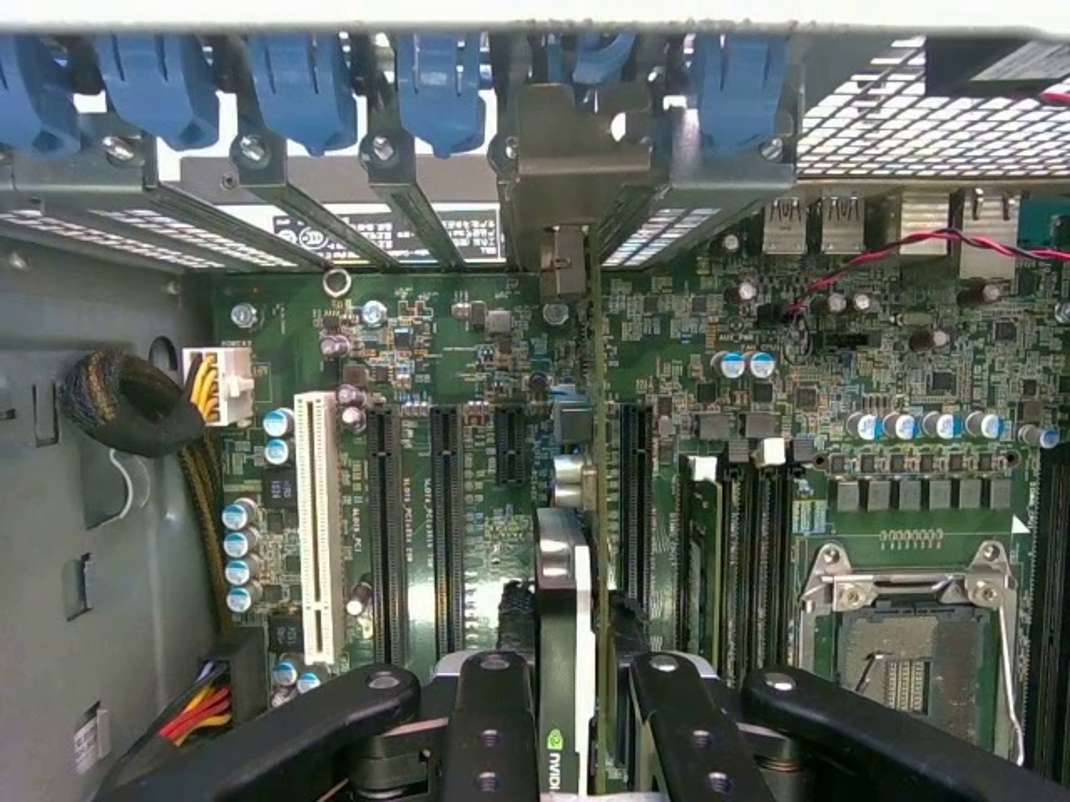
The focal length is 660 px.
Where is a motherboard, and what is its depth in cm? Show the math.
Location: (823, 477)
Opposite edges: (223, 444), (1036, 505)
Span in the image = sqrt((1036 - 223)^2 + (505 - 444)^2) = 815 px
True span: about 27.3 cm
Distance = focal length * true span / span in the image = 660 * 27.3 / 815 = 22.1 cm
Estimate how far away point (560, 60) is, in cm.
9.6
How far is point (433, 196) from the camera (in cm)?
11.9
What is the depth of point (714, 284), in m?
0.213
